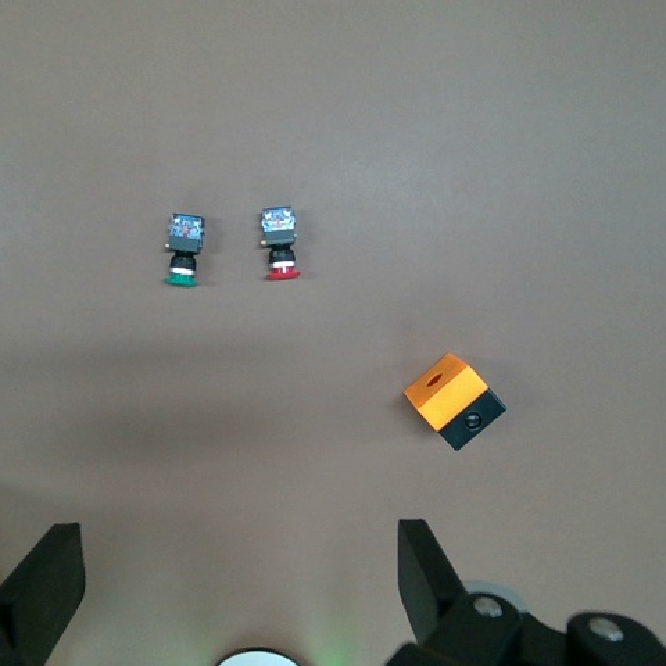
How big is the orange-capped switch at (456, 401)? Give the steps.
Actual size ≈ 8.7 cm
Edges: (429, 371), (481, 430)
Size in the image = √((481 - 429)² + (430 - 371)²) = 79 px
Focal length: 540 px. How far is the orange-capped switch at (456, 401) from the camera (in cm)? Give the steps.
Depth = focal length · actual size / size in the image = 540 · 8.7 / 79 = 59.5 cm
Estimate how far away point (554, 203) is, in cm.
60.6
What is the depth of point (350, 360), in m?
0.641
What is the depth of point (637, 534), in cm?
66.5
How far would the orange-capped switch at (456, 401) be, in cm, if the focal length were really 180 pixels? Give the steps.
Depth = focal length · actual size / size in the image = 180 · 8.7 / 79 = 19.8 cm
